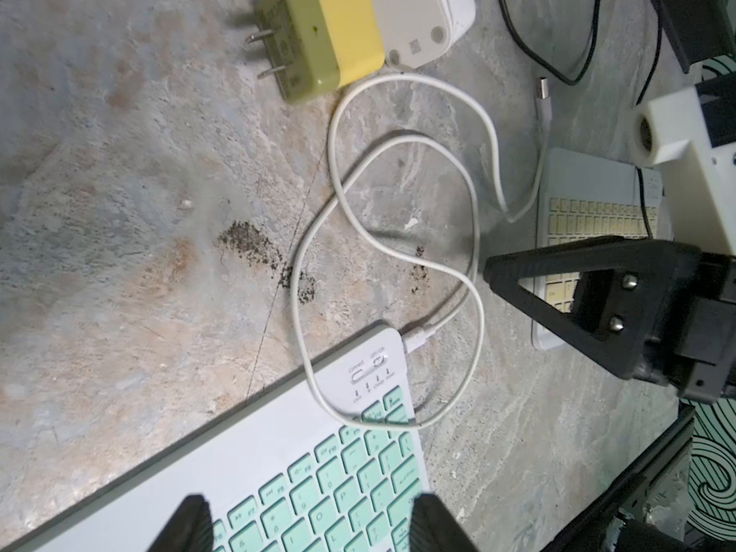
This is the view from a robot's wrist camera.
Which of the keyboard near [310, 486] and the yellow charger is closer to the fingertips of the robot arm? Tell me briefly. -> I'd say the keyboard.
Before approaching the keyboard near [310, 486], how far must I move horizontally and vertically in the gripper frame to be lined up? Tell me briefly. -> It's 0.1 cm right and 9.4 cm down.
